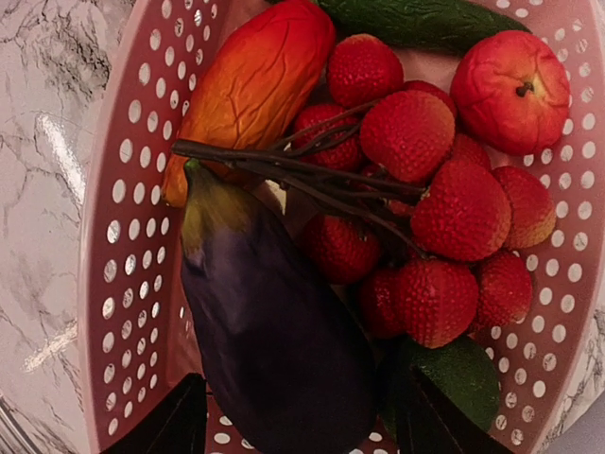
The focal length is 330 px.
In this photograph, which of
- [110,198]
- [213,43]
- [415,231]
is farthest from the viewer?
[213,43]

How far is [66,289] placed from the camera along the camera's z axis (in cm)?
17.7

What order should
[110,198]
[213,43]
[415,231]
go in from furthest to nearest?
[213,43] → [415,231] → [110,198]

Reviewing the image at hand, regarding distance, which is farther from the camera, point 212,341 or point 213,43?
point 213,43

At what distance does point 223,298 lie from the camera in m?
0.10

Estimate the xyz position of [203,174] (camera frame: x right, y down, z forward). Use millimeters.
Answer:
(-34, -18, 116)

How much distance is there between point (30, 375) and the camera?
0.18 metres

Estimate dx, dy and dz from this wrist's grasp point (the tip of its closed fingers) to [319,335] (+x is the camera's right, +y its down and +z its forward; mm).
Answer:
(8, -12, 20)

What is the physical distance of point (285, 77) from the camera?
0.404 feet

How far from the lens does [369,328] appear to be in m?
0.15

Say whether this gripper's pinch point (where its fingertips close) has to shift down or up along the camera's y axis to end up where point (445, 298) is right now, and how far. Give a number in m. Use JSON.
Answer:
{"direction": "up", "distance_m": 0.025}

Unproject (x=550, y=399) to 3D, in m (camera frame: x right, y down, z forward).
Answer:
(0.121, 0.083, 0.105)

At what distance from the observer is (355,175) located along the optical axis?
125 mm

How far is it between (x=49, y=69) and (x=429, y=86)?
0.810 ft

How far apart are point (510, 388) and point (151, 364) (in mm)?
195

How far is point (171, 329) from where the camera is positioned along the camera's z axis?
0.17 m

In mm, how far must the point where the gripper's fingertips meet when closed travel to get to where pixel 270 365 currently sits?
18

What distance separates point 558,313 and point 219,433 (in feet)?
0.60

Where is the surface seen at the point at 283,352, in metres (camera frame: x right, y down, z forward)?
(-0.004, 0.045, 0.110)

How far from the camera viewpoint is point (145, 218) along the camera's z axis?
0.13 m

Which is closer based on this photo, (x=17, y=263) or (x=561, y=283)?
(x=561, y=283)

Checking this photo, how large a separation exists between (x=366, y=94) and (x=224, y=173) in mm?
69

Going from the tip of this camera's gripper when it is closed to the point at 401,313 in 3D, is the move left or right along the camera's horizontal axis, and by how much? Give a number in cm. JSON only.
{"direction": "right", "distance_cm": 4.1}

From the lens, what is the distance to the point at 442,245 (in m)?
0.11

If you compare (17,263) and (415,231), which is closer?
(415,231)

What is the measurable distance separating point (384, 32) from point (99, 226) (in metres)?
0.16

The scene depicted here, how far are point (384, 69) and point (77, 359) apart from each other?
25.5 cm
